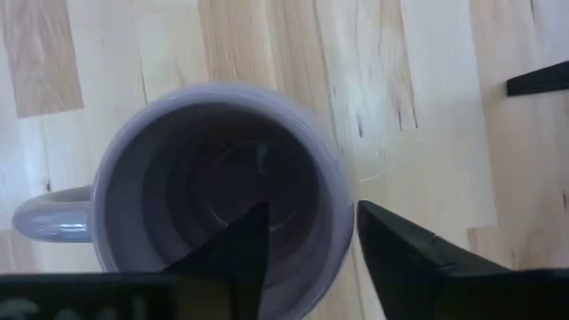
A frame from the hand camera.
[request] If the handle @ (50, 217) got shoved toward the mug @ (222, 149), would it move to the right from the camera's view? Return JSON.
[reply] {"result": "yes"}
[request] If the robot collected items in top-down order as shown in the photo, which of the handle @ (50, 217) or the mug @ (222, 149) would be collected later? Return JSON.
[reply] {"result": "the handle"}
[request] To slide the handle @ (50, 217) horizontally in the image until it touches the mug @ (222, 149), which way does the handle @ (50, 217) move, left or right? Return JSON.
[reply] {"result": "right"}
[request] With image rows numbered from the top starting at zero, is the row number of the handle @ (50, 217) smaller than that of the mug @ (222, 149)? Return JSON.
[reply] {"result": "no"}
